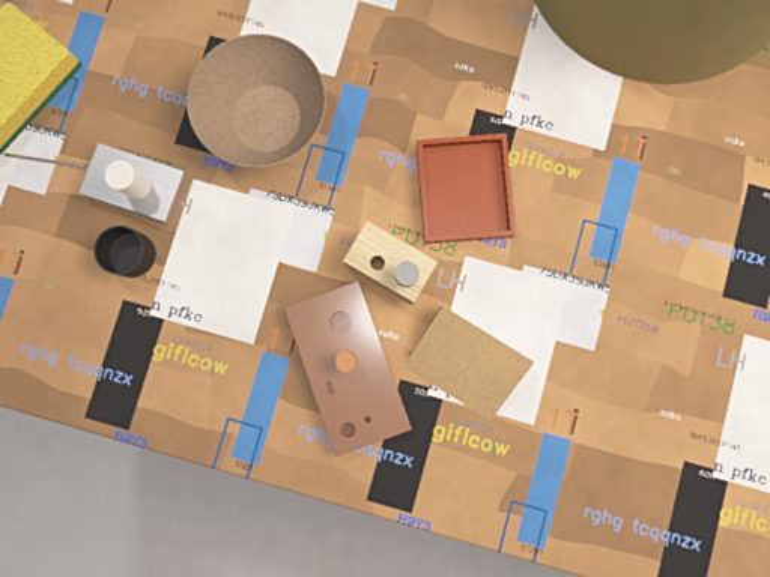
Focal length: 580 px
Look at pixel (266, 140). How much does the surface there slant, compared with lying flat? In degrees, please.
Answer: 0
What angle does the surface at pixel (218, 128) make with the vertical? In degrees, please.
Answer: 35
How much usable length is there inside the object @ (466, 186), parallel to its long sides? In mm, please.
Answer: 81
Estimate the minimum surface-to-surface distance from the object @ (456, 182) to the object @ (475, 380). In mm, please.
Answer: 56
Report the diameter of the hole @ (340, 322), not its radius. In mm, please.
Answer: 19
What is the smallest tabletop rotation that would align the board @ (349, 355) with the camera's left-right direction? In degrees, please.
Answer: 70
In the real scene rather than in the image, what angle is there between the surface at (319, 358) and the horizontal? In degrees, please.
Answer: 0
